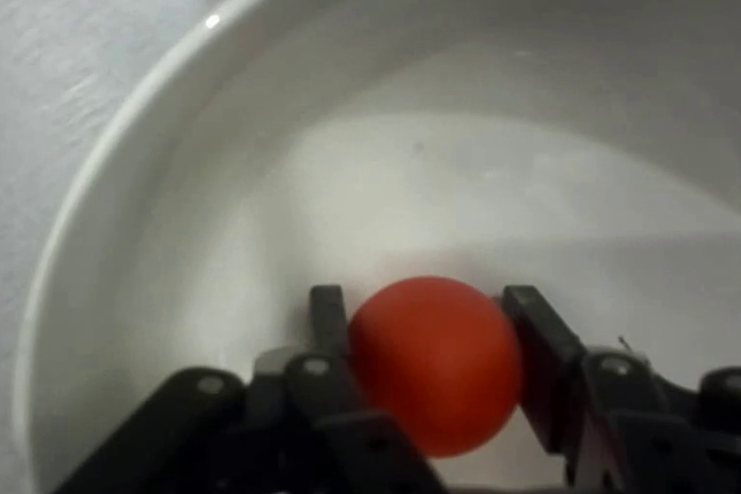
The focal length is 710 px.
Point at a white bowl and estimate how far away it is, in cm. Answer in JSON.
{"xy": [554, 90], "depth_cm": 15.1}
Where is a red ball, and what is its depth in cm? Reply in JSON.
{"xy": [434, 341], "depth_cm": 15.0}
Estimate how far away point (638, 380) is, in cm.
12.1
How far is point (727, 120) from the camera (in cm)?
14.1
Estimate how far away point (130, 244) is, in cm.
13.0
